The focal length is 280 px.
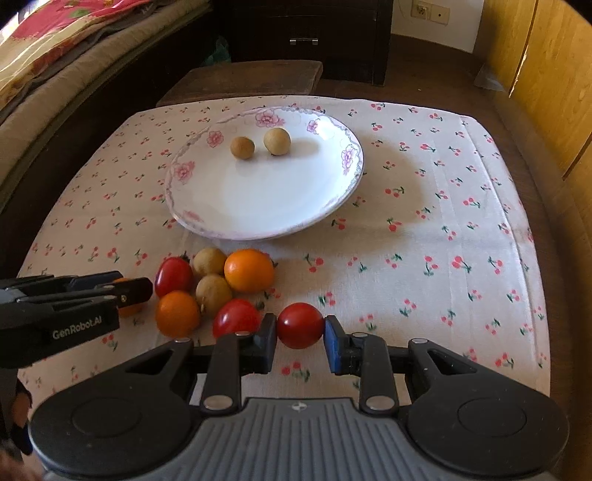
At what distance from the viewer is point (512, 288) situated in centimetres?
18.5

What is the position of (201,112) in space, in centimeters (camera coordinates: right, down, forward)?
(-14.7, -21.8, 35.6)

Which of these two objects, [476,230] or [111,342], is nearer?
[111,342]

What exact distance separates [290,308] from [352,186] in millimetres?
115

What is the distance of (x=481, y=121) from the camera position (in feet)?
2.398

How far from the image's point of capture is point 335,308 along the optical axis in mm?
197

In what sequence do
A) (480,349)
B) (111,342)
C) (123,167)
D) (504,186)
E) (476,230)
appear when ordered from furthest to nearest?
(123,167)
(504,186)
(476,230)
(111,342)
(480,349)

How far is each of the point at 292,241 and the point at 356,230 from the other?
0.055 metres

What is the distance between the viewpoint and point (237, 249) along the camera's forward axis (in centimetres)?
22.9

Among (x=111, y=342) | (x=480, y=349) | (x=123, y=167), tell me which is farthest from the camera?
(x=123, y=167)

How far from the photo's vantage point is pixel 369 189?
25.1 cm

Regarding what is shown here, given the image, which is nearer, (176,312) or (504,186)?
(176,312)

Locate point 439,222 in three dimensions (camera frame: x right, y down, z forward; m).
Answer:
(0.127, -0.031, 0.225)

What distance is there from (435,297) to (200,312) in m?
0.176

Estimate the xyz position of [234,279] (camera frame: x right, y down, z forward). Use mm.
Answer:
(-45, 16, 189)

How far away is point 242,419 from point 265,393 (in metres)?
0.132

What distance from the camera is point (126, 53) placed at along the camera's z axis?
37.0cm

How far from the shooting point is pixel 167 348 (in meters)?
0.080

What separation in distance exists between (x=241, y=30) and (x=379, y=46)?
460mm

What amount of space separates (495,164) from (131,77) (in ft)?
2.168

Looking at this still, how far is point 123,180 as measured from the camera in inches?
11.36

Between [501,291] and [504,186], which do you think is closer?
[501,291]

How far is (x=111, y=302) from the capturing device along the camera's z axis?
0.125 metres
